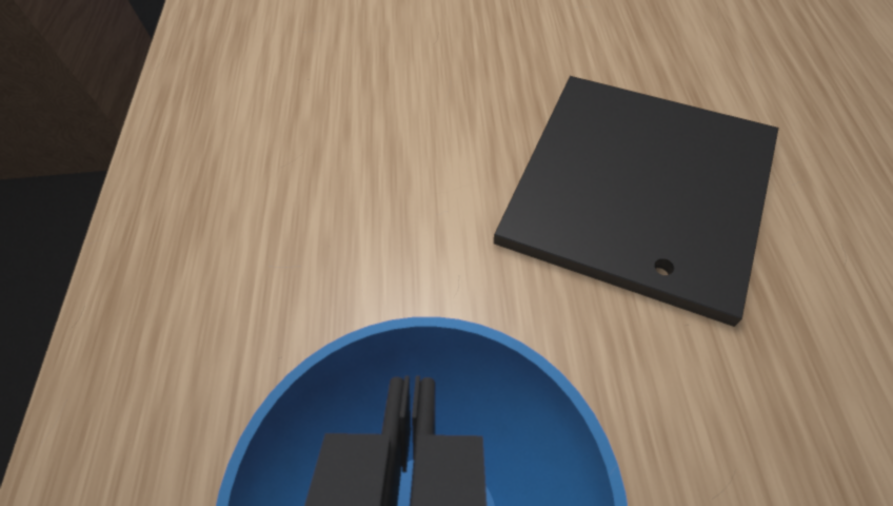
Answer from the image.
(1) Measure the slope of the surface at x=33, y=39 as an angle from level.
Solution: 90°
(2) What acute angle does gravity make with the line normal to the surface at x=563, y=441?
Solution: 65°
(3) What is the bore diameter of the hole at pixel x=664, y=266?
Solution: 0.4 inches
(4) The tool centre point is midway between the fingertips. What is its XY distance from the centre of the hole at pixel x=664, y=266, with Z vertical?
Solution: 5.3 inches
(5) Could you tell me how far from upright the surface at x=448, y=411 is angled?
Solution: 36°
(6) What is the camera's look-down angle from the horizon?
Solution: 59°
